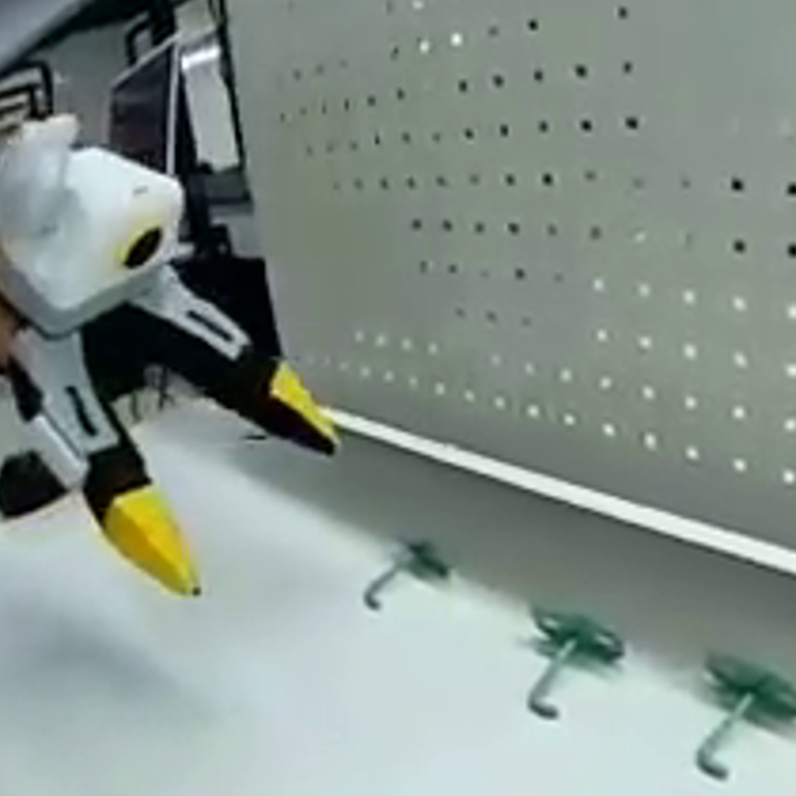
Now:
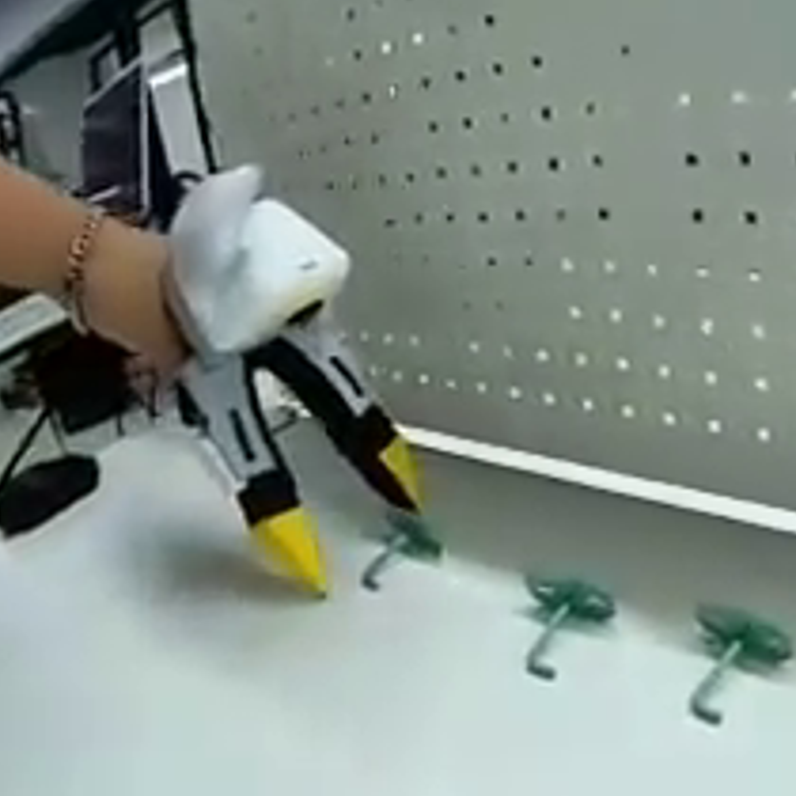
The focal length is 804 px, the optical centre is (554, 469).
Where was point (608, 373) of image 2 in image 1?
[632, 400]
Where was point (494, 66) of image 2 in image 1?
[535, 72]
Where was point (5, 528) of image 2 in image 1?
[4, 508]
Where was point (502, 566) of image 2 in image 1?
[509, 595]
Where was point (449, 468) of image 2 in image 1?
[460, 484]
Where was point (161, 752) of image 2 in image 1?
[144, 764]
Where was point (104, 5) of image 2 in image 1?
out of view
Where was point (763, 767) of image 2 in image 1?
out of view
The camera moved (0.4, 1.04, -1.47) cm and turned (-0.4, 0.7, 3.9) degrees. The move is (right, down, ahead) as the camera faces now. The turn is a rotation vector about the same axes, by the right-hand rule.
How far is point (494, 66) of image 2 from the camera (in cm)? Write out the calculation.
In image 1: (535, 72)
Lens distortion: too large to triangulate
Depth ≈ 36.3 cm
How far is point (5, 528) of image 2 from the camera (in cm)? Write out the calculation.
In image 1: (4, 508)
Lens distortion: too large to triangulate
Depth ≈ 51.4 cm
